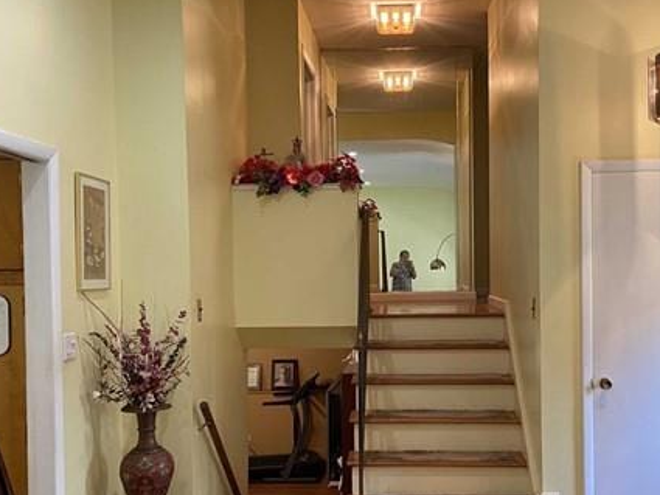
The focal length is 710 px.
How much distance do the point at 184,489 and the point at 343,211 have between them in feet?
6.52

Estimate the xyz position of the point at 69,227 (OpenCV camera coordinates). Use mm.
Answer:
(-1139, -85, 3208)

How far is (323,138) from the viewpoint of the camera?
754cm

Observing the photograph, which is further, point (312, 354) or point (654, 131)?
point (312, 354)

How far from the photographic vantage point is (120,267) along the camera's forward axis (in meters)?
3.74

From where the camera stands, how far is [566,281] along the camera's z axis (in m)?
3.63

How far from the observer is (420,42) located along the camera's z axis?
7070 millimetres

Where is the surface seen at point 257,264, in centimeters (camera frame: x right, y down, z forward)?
(-47, 12, 471)

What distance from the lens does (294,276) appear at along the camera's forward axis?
4694 mm

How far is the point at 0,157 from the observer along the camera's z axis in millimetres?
3207

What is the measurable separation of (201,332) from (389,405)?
1.38m

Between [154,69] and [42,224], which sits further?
[154,69]

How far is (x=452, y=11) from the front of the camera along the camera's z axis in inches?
240

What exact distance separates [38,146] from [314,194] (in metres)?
2.05

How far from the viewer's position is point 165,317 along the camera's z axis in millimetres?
3713

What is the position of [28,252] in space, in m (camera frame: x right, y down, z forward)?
(-1.25, 0.02, 3.05)

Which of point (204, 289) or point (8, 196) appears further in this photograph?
point (204, 289)

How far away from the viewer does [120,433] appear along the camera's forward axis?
371cm

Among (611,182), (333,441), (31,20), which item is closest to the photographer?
(31,20)

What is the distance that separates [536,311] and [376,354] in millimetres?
1394

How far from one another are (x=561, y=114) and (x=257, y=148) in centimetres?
282

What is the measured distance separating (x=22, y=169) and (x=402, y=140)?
7179 mm

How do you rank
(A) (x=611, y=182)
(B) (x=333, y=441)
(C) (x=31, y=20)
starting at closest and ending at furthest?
(C) (x=31, y=20) < (A) (x=611, y=182) < (B) (x=333, y=441)
